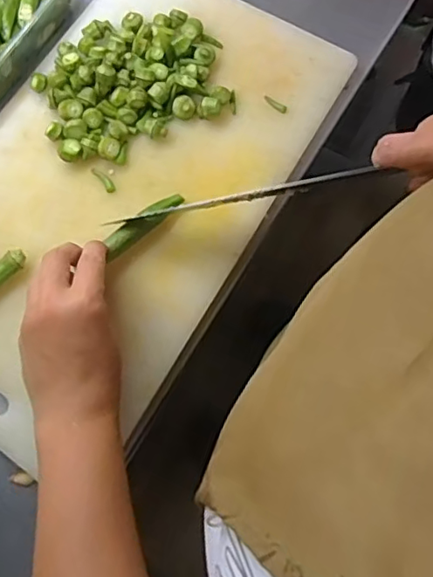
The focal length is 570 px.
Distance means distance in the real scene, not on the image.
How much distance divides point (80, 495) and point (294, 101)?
350mm

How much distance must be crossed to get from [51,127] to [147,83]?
92 mm

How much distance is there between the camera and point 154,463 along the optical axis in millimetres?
1235

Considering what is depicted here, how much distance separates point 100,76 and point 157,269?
176mm

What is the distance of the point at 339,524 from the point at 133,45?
0.415 m

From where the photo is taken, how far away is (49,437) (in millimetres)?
368

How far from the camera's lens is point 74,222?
1.537ft

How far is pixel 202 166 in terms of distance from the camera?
48.3cm

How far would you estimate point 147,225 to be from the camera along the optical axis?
45.7 cm

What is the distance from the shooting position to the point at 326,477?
0.220 metres

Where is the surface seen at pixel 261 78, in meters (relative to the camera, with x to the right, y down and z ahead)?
(0.041, -0.191, 0.495)

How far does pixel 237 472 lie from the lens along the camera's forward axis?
0.806 ft

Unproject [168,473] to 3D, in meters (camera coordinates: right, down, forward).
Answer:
(-0.106, 0.349, 1.240)

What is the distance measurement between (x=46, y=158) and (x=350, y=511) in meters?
0.366

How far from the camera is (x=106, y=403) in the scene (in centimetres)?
38.3

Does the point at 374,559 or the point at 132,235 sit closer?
the point at 374,559

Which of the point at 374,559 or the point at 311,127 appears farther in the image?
the point at 311,127

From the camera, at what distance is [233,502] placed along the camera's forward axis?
0.783ft

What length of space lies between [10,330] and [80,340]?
0.112 meters

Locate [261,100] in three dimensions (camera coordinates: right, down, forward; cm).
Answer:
(4.0, -16.9, 49.3)
